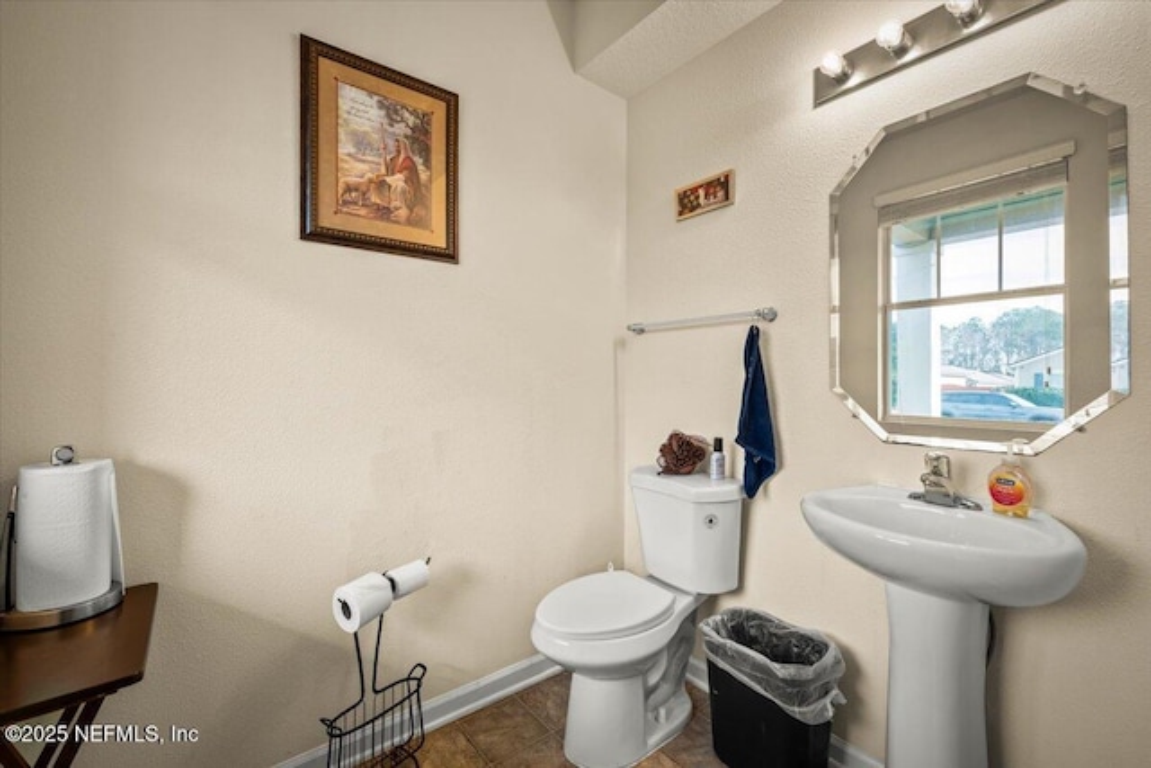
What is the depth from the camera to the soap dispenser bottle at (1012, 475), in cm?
122.4
